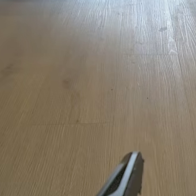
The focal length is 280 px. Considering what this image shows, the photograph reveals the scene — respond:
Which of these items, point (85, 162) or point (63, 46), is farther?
point (63, 46)

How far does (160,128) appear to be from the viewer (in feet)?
2.03

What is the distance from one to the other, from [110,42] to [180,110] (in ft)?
1.25

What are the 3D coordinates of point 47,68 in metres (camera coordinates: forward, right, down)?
(0.857, -0.127, -0.078)

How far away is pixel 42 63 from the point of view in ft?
2.90

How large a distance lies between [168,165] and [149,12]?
712mm

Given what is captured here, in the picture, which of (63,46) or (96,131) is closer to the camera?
(96,131)

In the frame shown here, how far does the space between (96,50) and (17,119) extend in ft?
1.04

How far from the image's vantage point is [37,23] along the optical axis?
1.08 meters

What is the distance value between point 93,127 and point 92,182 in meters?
0.14

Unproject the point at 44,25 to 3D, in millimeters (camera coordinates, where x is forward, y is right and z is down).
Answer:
(1068, -167, -241)

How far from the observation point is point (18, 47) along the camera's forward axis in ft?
3.16

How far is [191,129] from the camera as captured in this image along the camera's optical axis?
23.58 inches

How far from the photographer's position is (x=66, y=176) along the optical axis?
565 millimetres

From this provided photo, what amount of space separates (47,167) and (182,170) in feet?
0.83

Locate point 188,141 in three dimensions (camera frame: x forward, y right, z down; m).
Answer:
(0.574, 0.184, 0.092)

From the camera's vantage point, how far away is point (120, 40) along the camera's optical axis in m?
0.94

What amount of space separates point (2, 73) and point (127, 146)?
430mm

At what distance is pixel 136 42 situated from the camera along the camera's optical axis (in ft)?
3.02

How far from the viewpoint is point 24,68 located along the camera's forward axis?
0.87 metres
